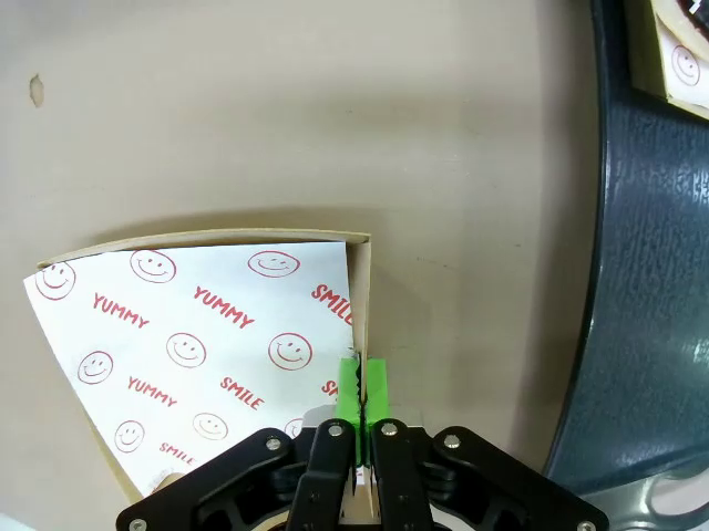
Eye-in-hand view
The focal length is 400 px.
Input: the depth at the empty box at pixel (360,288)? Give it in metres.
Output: 0.143 metres
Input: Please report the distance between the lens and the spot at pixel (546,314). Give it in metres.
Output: 0.154 metres
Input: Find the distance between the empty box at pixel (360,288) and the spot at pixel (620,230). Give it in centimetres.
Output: 10.7 centimetres
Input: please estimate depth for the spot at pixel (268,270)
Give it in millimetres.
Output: 137 millimetres
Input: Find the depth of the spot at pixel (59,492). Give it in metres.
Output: 0.212 metres
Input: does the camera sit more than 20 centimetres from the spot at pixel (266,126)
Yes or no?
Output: no
